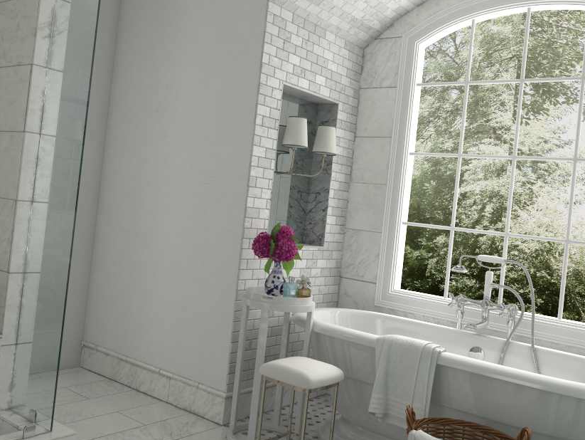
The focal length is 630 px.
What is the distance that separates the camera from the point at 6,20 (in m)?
2.73

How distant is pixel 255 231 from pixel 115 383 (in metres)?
1.65

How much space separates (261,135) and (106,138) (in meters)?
1.55

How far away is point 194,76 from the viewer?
4.38m

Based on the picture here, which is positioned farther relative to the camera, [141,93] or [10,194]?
[141,93]

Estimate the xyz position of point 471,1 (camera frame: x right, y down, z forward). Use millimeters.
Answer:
(1273, -1549, 4461)

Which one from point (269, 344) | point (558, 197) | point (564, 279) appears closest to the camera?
point (564, 279)

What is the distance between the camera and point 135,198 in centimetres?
470

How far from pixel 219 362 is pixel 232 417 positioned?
1.18 ft

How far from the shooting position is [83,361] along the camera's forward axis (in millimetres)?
4968

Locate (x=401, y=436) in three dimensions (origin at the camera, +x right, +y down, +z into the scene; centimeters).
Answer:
(61, 122, 364)

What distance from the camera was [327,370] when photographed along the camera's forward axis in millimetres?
3406

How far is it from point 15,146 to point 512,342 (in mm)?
3036

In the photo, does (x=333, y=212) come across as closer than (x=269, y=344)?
No

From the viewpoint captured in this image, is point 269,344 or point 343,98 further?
point 343,98

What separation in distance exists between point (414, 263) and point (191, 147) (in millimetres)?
6513

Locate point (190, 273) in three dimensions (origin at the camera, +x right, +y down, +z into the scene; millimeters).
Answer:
(-696, 366, 4304)

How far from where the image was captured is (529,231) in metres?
9.15

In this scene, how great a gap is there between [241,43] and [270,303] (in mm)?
1735

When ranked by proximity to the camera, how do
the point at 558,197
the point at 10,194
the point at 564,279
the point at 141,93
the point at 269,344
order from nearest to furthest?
the point at 10,194 < the point at 564,279 < the point at 269,344 < the point at 141,93 < the point at 558,197

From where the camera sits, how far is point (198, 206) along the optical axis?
429cm

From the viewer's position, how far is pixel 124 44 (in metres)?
4.88

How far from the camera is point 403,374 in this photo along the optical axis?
11.2 ft
